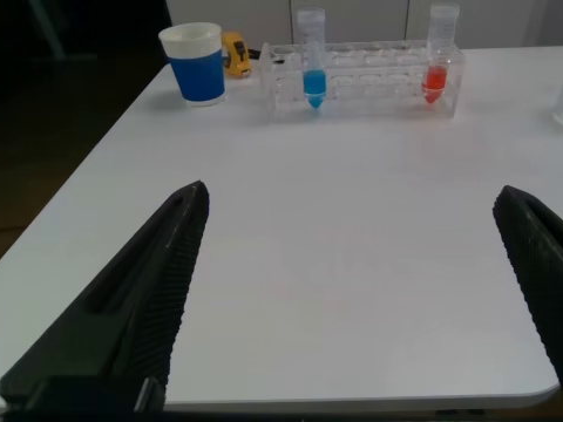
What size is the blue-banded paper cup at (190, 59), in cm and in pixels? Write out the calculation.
Actual size ≈ 10.6 cm
Edges: (189, 24), (193, 105)
Size in the image = √((193 − 189)² + (105 − 24)²) = 81 px
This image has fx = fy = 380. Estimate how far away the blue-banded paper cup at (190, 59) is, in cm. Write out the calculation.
Depth = focal length × actual size ÷ size in the image = 380 × 10.6 ÷ 81 = 49.7 cm
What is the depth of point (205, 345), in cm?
24.3
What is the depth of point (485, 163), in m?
0.386
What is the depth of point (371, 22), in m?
1.288
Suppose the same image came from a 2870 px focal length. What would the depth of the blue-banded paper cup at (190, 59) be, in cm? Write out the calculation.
Depth = focal length × actual size ÷ size in the image = 2870 × 10.6 ÷ 81 = 375.6 cm
